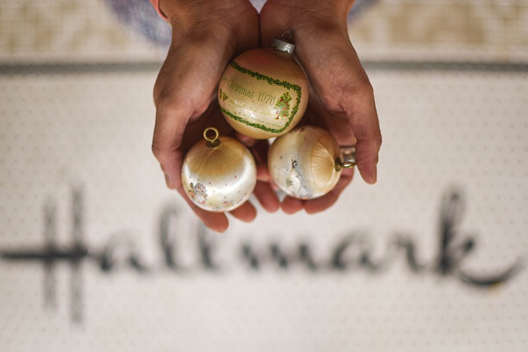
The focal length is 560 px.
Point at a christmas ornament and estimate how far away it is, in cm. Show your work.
Location: (264, 90)
Edges: (245, 134), (290, 30)
Size in the image = √((290 - 245)² + (134 - 30)²) = 113 px
Physical size ≈ 8.7 cm
Distance from the camera = focal length × physical size / size in the image = 560 × 8.7 / 113 = 43.1 cm
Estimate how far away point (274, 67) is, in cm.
43.0
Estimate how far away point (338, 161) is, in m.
0.456
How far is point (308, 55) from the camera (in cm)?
48.1
